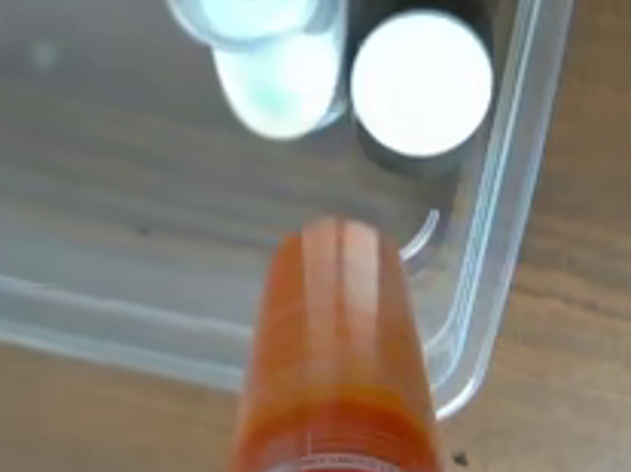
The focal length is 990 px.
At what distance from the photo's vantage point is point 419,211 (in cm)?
33.1

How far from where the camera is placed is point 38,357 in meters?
0.36

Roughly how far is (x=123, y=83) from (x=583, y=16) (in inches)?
6.01

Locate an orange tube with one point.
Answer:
[327,461]

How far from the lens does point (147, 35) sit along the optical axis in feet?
1.09

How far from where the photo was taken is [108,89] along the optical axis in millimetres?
339

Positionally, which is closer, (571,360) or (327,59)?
(327,59)

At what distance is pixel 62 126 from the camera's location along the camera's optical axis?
13.55 inches

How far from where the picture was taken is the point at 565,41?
1.031 ft

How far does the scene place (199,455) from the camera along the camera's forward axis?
0.36 meters

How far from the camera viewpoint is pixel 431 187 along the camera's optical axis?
329 millimetres

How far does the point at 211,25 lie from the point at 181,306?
0.18m

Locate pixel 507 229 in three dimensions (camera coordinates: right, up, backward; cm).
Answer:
(6.3, 0.2, -32.8)

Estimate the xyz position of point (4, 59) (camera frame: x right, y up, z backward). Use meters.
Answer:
(-0.108, 0.062, -0.342)

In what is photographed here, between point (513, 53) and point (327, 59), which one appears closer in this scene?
point (327, 59)

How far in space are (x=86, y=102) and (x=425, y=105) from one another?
162mm

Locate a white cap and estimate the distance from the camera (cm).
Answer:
(422, 80), 21.6 cm

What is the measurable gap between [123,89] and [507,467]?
186mm
